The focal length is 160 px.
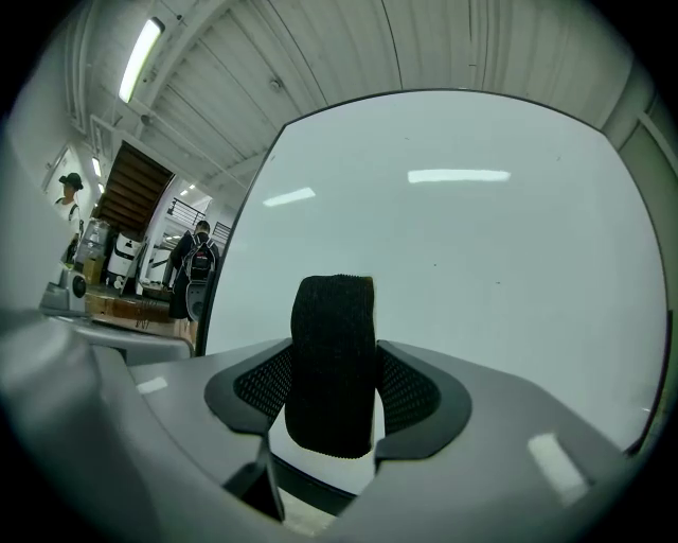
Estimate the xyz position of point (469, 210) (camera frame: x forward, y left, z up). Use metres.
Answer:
(0.162, -0.162, 0.071)

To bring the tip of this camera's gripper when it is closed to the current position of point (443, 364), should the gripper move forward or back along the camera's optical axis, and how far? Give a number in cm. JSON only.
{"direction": "back", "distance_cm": 5.0}

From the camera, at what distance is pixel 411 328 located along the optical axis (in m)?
0.157

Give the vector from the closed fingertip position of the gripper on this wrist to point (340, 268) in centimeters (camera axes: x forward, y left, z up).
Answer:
(10.2, -0.8, 5.1)

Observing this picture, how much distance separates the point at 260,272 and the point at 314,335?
220 millimetres

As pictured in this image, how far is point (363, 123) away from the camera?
27.9 cm

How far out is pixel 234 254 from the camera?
0.319 m

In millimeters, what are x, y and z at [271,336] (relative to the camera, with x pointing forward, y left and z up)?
(223, 104, -106)

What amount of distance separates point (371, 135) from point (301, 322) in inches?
13.68

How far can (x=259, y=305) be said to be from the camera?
0.249 m

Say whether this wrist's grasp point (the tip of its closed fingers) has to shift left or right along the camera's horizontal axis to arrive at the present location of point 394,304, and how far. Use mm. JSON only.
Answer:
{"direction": "right", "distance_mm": 68}

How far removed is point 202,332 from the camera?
29.6cm

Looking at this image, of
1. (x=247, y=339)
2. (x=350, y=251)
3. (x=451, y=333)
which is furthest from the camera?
(x=247, y=339)

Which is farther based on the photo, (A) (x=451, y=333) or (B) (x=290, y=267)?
(B) (x=290, y=267)

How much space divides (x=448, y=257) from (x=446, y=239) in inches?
0.88

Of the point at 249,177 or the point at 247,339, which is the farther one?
the point at 249,177

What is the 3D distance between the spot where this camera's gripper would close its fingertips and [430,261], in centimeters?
13.9

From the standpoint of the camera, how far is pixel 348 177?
0.815 ft

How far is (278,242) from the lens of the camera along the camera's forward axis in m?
0.270

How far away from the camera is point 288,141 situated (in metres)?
0.376

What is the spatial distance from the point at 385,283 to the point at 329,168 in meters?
0.235

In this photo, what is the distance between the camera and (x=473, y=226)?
156mm

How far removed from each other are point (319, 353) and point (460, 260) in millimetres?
172

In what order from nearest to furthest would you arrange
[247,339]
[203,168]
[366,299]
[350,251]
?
1. [366,299]
2. [350,251]
3. [247,339]
4. [203,168]

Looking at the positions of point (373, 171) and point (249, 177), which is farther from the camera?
point (249, 177)

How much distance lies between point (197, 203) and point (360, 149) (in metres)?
4.620

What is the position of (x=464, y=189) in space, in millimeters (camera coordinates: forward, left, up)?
(170, -167, 104)
